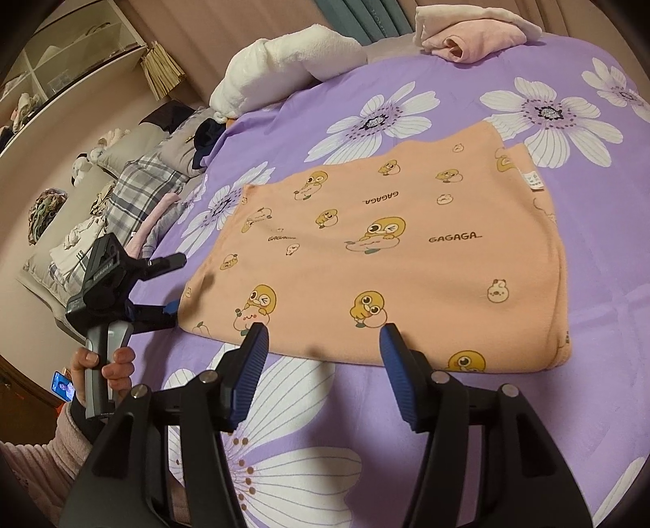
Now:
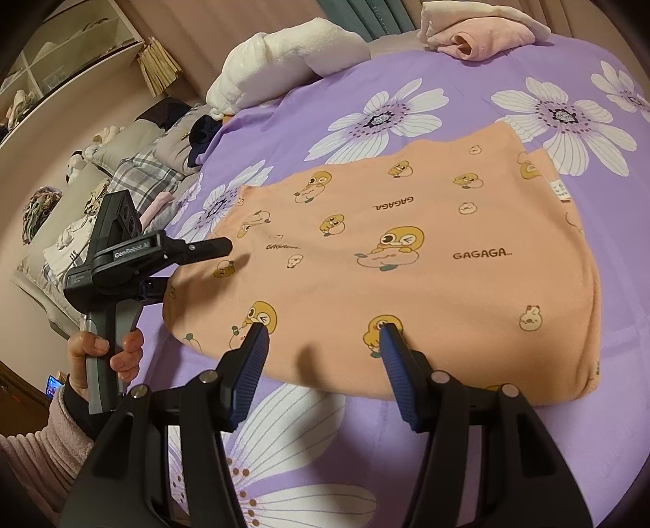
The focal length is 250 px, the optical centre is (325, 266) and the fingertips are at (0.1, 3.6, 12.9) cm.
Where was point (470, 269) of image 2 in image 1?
[444, 250]
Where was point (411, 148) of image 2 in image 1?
[400, 148]
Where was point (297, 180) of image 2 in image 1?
[297, 179]
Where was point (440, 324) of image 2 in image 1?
[416, 298]
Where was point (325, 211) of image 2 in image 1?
[321, 207]
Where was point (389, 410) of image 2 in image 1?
[373, 375]
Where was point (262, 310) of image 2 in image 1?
[263, 292]
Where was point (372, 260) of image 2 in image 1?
[359, 246]
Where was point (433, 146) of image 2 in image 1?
[420, 146]
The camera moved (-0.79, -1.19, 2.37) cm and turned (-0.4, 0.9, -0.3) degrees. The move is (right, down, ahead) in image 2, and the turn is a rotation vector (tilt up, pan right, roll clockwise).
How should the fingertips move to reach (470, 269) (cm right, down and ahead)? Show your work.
In image 1: (444, 250)
Lens distortion: too large to triangulate
Estimated depth ≈ 11.8 cm
Right of the camera ≈ 7.8 cm
Down from the camera ≈ 0.2 cm
Offset = (right, down, depth) − fingertips = (7.8, 0.2, 11.8) − (0.1, 3.6, 12.9) = (7.7, -3.4, -1.1) cm
Between the fingers? no
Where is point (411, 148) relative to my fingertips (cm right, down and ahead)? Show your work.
In image 1: (400, 148)
Lens distortion: too large to triangulate
Estimated depth ≈ 22.4 cm
Right of the camera ≈ 8.8 cm
Down from the camera ≈ -12.1 cm
Offset = (right, down, depth) − fingertips = (8.8, -12.1, 22.4) − (0.1, 3.6, 12.9) = (8.7, -15.7, 9.5) cm
Between the fingers? no
